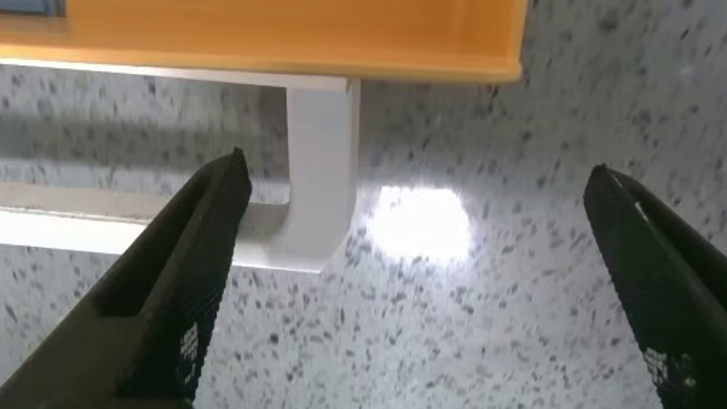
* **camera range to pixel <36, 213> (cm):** 12.5
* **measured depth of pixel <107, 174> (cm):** 15.3
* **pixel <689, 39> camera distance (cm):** 11.8
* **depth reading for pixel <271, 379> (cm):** 18.5
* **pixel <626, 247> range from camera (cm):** 10.2
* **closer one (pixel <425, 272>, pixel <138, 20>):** pixel <138, 20>
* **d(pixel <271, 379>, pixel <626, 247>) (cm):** 14.0
